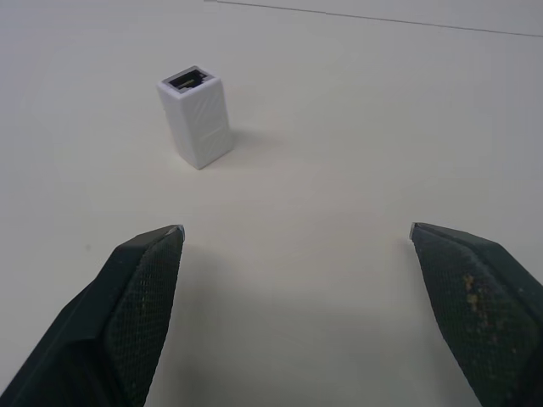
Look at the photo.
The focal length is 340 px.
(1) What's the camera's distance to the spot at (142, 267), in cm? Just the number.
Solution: 7.0
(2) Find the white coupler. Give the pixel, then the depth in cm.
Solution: (198, 119), 12.5 cm
